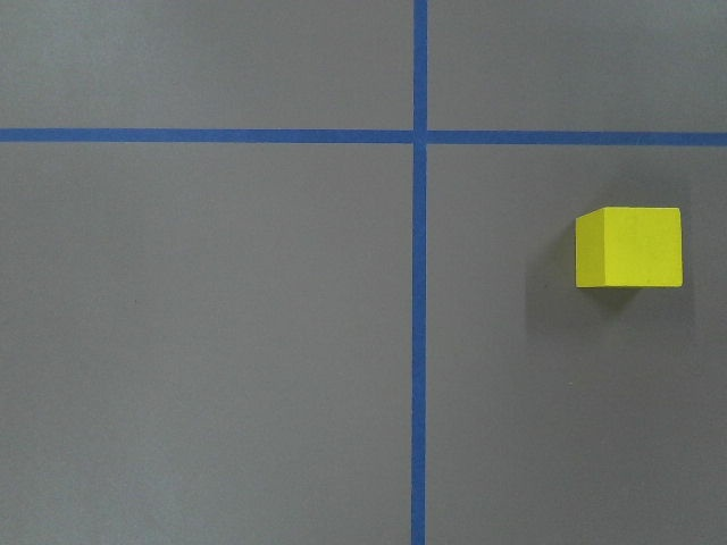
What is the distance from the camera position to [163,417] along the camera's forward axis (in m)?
0.379

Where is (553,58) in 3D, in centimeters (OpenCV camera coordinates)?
(14.0, -15.9, 38.7)

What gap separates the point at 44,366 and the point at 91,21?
256 mm

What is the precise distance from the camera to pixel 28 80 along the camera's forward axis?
388mm

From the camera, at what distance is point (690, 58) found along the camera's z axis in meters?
0.386

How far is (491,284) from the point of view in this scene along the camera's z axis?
1.254 ft

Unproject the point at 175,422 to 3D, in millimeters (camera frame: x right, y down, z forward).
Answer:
(-135, 107, 379)

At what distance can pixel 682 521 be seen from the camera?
377 mm

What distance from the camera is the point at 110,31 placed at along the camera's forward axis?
38.9 centimetres

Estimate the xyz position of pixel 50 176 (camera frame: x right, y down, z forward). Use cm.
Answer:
(-22.9, -7.2, 38.4)

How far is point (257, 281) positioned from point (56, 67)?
0.218 m

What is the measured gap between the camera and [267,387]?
0.380 m

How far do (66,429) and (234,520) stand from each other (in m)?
0.137

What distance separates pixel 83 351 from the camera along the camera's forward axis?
14.97 inches

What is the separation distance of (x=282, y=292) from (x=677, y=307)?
28.7cm

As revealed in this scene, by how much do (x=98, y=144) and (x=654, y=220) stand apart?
1.270 ft

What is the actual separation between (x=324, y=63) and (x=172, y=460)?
309 millimetres

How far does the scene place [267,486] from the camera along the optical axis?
14.87 inches
